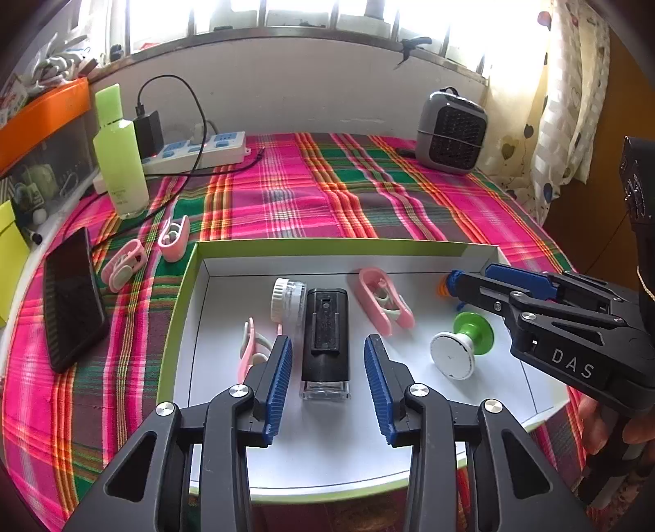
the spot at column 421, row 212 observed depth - 0.263 m.
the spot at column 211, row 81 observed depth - 0.335 m.
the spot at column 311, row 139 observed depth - 0.385 m.
